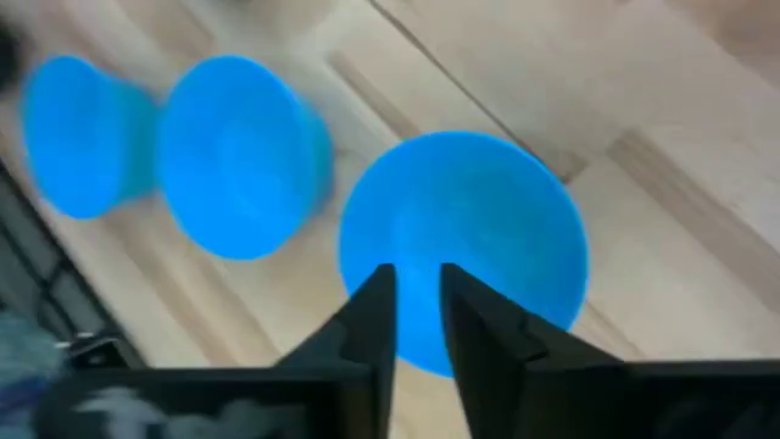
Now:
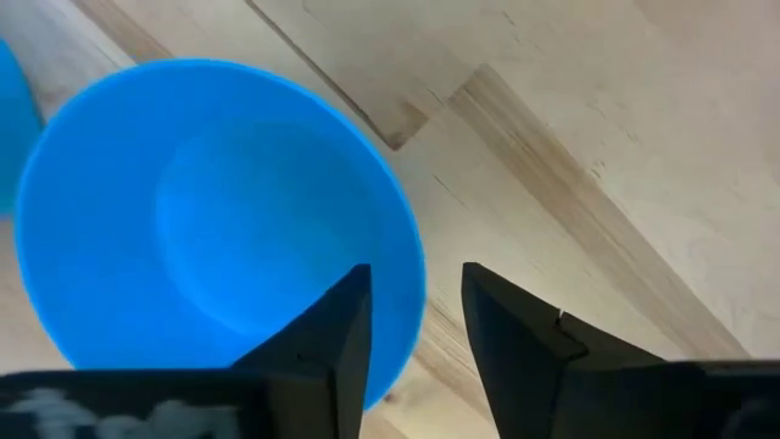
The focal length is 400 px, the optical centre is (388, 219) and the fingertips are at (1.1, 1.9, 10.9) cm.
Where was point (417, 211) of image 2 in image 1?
[585, 225]
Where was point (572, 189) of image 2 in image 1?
[712, 216]
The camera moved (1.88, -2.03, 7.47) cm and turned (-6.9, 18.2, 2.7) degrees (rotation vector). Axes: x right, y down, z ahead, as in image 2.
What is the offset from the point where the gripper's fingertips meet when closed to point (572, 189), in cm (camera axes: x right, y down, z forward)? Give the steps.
In image 1: (712, 216)
Lens distortion: small, but the point shifts too little to triangulate reliably
Depth by eye ~ 14.4 cm
Right of the camera = (x - centre x) * depth / focal length = (572 - 388) * 14.4 / 400 = 6.6 cm
Down from the camera = (y - centre y) * depth / focal length = (189 - 219) * 14.4 / 400 = -1.1 cm
Offset = (right, down, depth) - fingertips = (6.6, -1.1, 14.4) - (1.1, 1.9, 10.9) = (5.5, -3.0, 3.5) cm
Would closing now pinch that exact spot? no
